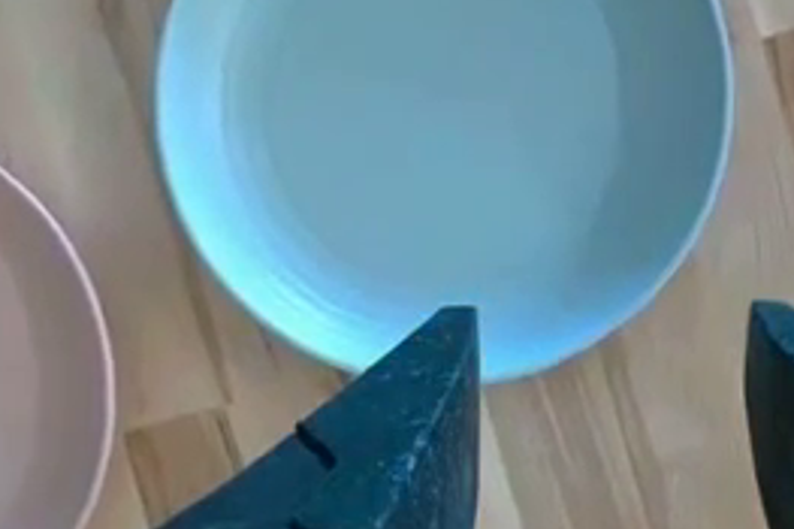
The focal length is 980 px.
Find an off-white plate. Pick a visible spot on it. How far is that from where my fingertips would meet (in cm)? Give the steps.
Where the fingertips would meet: at (623, 347), depth ≈ 10.9 cm
Off-white plate: at (445, 74), depth ≈ 35.8 cm
Forward = object depth − fingertip depth = 35.8 − 10.9 = 24.9 cm
Right of the fingertips ≈ -4.1 cm
Down from the fingertips ≈ -5.7 cm
Total distance = √(forward² + right² + down²) = √(24.9² + (-4.1)² + (-5.7)²) = 25.9 cm
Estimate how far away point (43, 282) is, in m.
0.36
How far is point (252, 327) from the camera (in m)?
0.36
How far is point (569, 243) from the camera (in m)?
0.35
